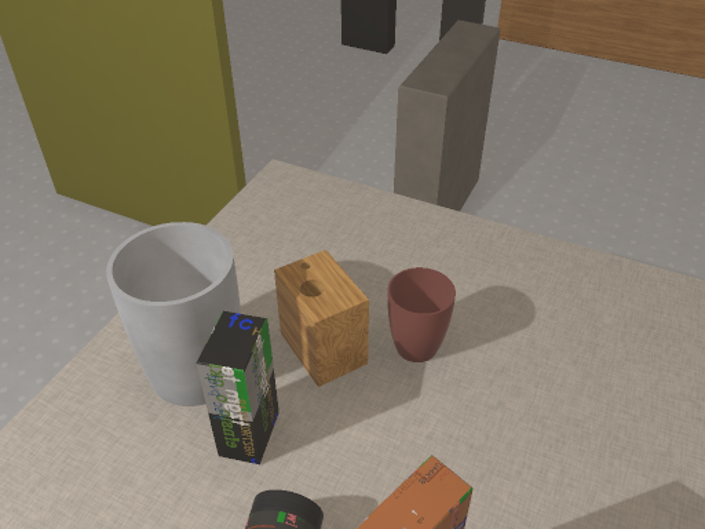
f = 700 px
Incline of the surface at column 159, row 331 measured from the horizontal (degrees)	89°
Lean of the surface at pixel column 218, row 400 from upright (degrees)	0°
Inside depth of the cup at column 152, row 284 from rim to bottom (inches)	4.7 inches
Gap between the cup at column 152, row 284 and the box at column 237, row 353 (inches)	0.4 inches
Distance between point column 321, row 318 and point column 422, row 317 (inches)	3.2 inches
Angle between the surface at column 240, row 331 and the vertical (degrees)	90°
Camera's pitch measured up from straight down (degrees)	48°
